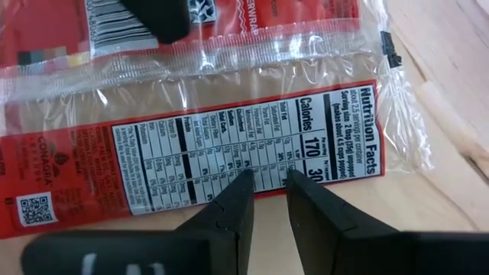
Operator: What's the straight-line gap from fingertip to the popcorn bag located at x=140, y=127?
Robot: About 60mm from the popcorn bag located at x=140, y=127.
